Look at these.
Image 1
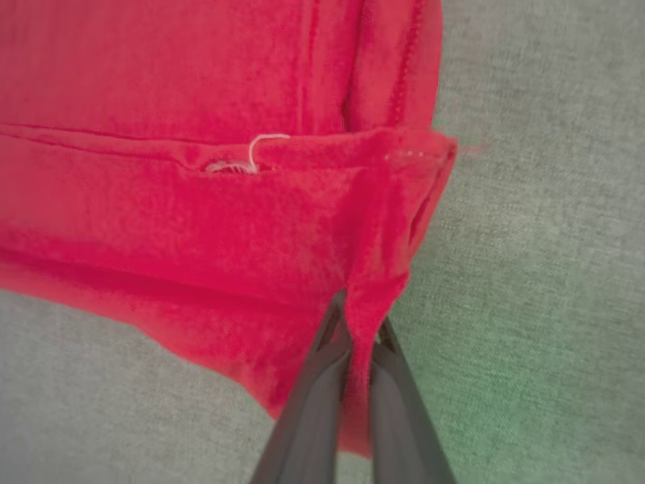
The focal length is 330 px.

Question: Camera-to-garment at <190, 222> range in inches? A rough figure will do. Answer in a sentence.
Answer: The depth is 5 inches.

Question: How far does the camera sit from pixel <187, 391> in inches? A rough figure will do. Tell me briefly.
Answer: Around 5 inches.

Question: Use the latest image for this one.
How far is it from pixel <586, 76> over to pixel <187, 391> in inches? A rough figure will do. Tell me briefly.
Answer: Close to 7 inches.

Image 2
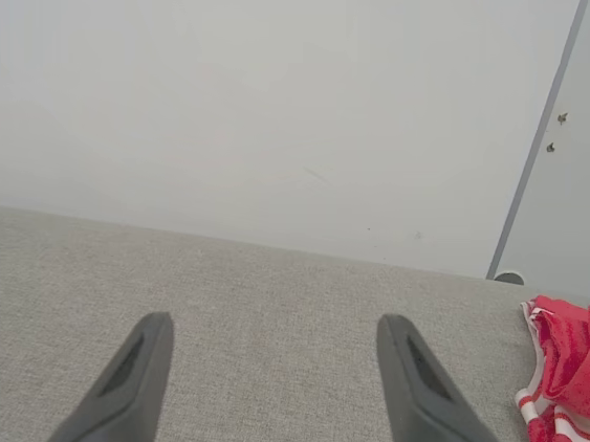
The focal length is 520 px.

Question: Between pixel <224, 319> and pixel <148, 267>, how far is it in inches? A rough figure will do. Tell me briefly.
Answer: Straight line: 4 inches.

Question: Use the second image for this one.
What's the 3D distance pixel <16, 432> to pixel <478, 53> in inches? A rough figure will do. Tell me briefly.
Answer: Roughly 22 inches in a straight line.

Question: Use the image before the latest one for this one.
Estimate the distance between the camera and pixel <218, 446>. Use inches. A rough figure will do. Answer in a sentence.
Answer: Pixel <218, 446> sits about 5 inches away.

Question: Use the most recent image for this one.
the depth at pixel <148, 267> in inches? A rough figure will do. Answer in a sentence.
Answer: It's roughly 15 inches from the lens.

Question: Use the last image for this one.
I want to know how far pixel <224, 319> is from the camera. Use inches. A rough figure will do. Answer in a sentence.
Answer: Its depth is about 13 inches.

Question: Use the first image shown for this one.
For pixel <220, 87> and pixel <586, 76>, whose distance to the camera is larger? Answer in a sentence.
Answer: Pixel <220, 87> is farther.

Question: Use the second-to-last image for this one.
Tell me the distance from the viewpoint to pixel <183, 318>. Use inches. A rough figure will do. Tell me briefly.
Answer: Roughly 5 inches from the viewpoint.

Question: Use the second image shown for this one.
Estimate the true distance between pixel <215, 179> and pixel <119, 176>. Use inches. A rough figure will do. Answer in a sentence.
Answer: My estimate is 5 inches.

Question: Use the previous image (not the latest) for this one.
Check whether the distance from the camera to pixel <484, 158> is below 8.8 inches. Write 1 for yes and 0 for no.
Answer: 1

